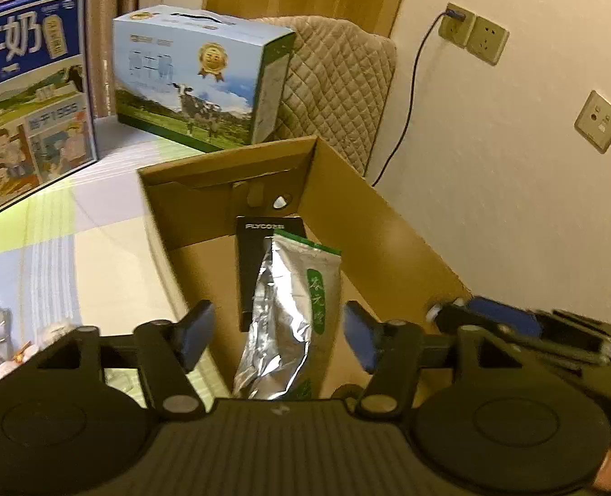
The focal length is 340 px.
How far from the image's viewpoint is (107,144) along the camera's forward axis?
0.488 metres

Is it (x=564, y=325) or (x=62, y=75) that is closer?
(x=564, y=325)

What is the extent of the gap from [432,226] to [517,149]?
32.8 cm

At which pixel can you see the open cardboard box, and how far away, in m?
[385,228], 0.347 m

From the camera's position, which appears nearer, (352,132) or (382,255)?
(382,255)

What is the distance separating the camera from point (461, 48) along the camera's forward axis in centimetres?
61.9

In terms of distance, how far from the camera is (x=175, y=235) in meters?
0.373

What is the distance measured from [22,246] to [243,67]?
38.5 centimetres

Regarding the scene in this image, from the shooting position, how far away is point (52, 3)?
0.231m

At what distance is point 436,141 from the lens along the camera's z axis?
779 mm

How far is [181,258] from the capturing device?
0.387 meters

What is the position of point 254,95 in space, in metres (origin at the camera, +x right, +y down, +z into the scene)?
(-0.069, -0.209, 0.430)

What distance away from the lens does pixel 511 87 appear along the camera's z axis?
1.844 ft

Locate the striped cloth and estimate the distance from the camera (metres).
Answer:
[63, 265], 0.335 metres

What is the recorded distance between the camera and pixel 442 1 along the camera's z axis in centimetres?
59.8

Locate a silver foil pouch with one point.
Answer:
[290, 314]

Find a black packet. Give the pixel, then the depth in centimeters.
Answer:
(251, 255), 38.1 centimeters

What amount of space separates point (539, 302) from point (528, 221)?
197 millimetres

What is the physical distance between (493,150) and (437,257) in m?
0.518

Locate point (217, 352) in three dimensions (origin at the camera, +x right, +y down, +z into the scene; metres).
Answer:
(-0.088, 0.108, 0.329)

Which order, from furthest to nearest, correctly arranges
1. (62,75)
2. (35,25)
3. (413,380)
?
(62,75) → (35,25) → (413,380)
